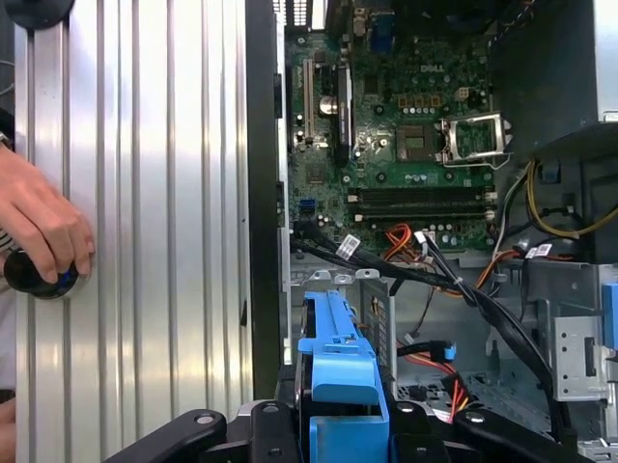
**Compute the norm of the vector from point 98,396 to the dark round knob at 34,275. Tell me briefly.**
Best guess: 6.1 inches.

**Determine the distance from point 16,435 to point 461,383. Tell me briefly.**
Roughly 18.9 inches in a straight line.

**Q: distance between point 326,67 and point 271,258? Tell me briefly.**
About 10.2 inches apart.

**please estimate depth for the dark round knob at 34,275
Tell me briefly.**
14.9 inches or so.

